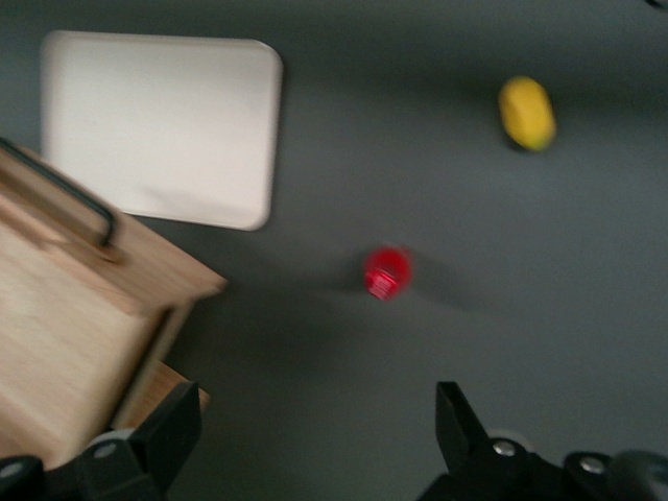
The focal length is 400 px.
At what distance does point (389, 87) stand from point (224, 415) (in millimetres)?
566

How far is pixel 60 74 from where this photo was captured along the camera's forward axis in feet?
2.05

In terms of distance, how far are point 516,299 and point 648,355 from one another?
187 mm

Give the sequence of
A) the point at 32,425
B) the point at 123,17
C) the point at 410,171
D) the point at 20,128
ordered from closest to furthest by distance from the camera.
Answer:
1. the point at 32,425
2. the point at 410,171
3. the point at 123,17
4. the point at 20,128

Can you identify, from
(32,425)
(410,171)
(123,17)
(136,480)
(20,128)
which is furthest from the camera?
(20,128)

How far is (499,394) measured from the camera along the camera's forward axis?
22.55 inches

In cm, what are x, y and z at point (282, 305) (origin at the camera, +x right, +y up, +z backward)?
(-8.6, -8.3, -61.4)

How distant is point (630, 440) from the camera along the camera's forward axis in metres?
0.55

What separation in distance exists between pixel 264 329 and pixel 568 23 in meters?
0.59

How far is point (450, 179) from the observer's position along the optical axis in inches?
21.66

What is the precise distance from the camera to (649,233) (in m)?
0.51

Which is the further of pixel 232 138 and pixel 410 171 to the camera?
pixel 232 138

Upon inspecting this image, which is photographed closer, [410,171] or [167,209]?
[410,171]

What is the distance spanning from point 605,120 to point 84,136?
755 millimetres

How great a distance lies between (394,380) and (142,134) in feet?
1.76

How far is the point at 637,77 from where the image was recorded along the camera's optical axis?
0.50 m

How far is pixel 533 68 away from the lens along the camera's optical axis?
0.52m

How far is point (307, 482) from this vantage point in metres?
0.64

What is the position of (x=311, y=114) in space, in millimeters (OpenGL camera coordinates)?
(-39, 195, -573)

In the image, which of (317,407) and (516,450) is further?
(317,407)

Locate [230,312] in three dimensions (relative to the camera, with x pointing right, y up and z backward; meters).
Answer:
(-0.170, -0.096, -0.630)

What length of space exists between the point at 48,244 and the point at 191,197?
0.32 metres

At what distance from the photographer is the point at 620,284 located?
1.731 ft
